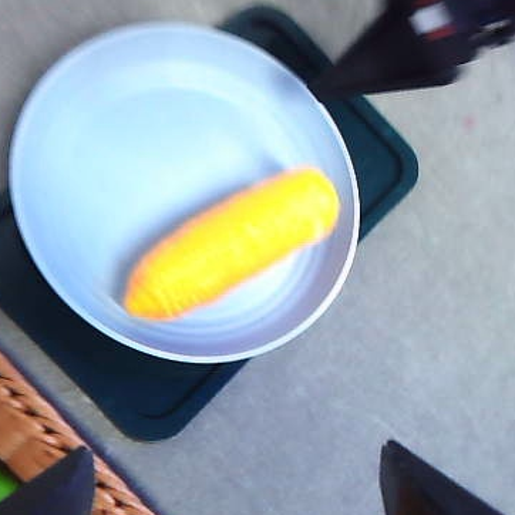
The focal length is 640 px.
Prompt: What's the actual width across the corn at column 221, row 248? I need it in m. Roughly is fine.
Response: Something like 0.05 m.

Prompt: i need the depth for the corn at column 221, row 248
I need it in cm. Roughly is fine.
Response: Looks like 38 cm.

